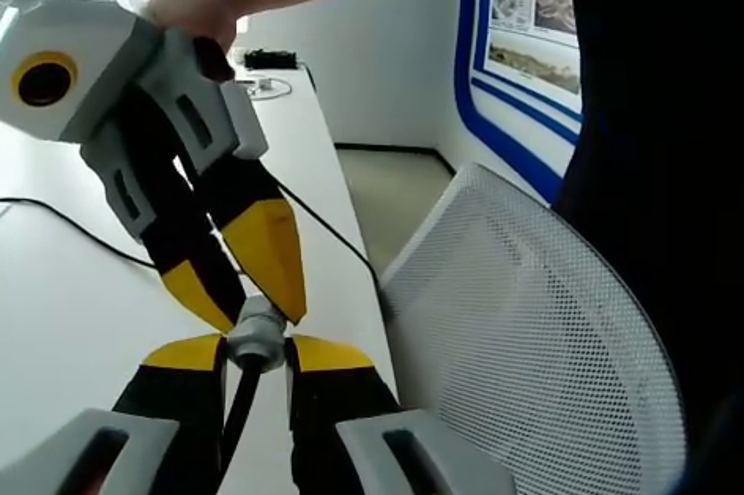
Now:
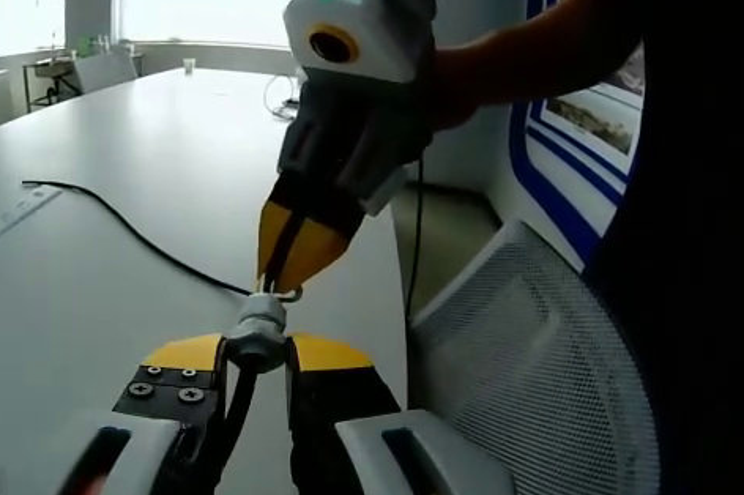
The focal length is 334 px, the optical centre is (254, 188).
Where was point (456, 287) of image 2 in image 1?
[419, 240]
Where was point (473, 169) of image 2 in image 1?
[421, 126]
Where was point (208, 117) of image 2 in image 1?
hidden
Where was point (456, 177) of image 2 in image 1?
[405, 135]
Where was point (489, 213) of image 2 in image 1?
[442, 164]
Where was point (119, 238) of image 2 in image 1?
[72, 243]
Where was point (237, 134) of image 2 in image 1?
hidden
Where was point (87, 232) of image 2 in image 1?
[40, 242]
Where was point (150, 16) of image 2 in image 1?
hidden
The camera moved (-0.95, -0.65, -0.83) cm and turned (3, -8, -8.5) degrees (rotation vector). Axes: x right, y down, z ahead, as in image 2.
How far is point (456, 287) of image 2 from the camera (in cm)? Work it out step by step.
Match in image 1: (419, 240)
Lens distortion: too large to triangulate
Estimated depth ≈ 27.4 cm
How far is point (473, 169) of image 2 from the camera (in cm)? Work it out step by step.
Match in image 1: (421, 126)
Lens distortion: too large to triangulate
Estimated depth ≈ 214.9 cm
